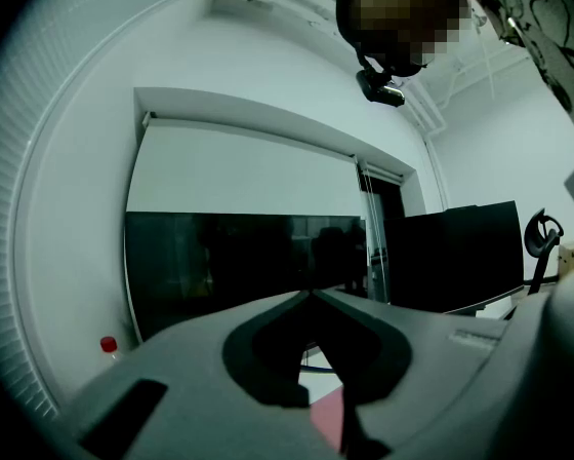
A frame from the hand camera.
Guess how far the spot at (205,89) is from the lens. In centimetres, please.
45.7cm.

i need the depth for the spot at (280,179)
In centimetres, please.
72.3cm.

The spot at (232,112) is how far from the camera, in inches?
23.1in.

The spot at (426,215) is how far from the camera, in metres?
0.339m.

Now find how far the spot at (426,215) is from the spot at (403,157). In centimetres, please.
119.3cm.

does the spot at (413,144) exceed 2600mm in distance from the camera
No.

